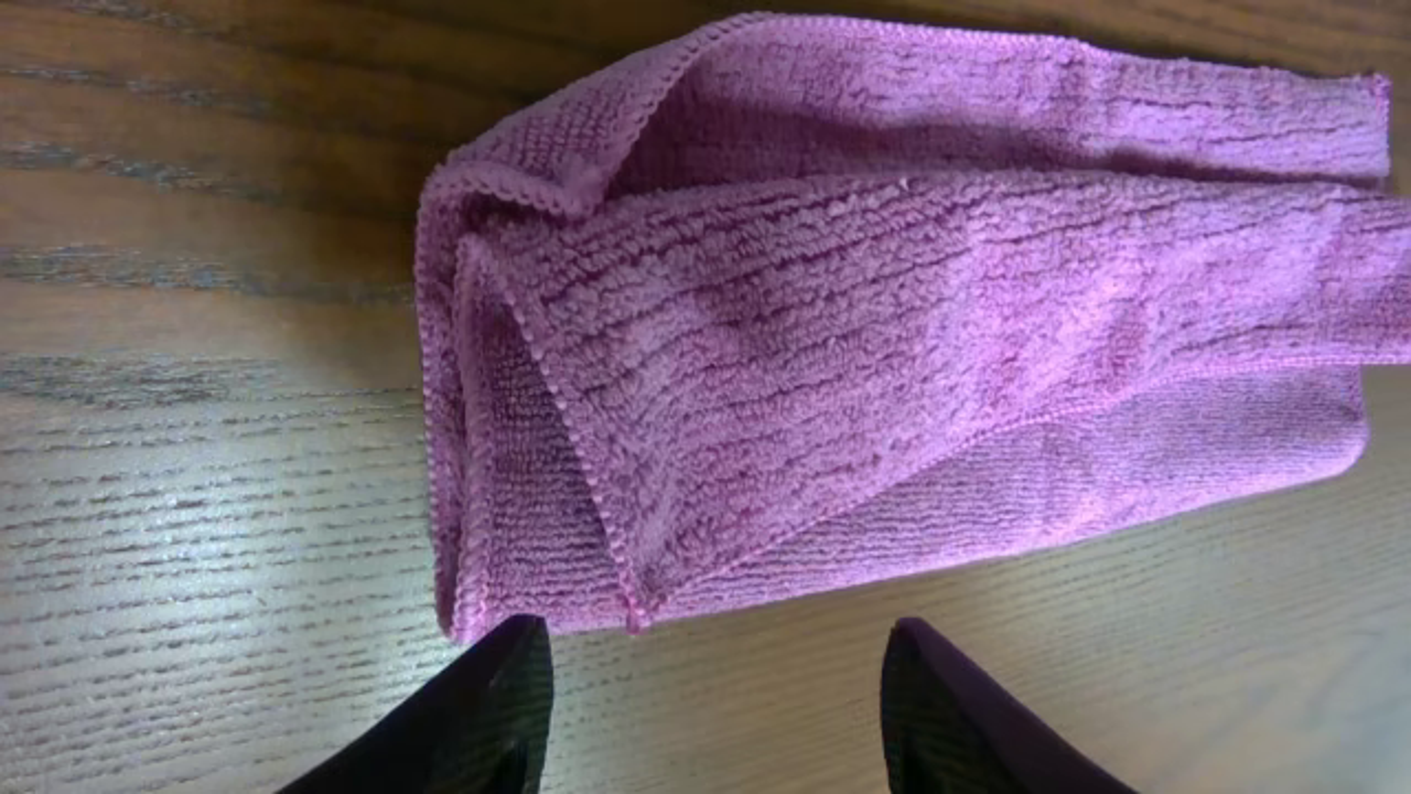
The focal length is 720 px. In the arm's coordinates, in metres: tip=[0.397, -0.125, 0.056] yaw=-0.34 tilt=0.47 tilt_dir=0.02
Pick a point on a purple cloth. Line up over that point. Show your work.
Purple cloth: at (905, 298)
Where the gripper would land: (636, 556)
Error right in the image: about 0.060 m
Error up in the image: about 0.038 m
Image right, in the arm's axes = (cos(yaw), sin(yaw)) = (cos(-0.34), sin(-0.34)) = (0.943, -0.333)
Image up, in the arm's axes = (-sin(yaw), cos(yaw)) = (0.333, 0.943)
Move = error right * image right + error up * image up = 0.060 * (0.943, -0.333) + 0.038 * (0.333, 0.943) = (0.069, 0.016) m
Target = tip + move = (0.397, -0.125) + (0.069, 0.016) = (0.466, -0.109) m
Distance to move = sqrt(0.069^2 + 0.016^2) = 0.071 m
Lined up to begin with (within 0.02 m)? 0.071 >= 0.02, so no
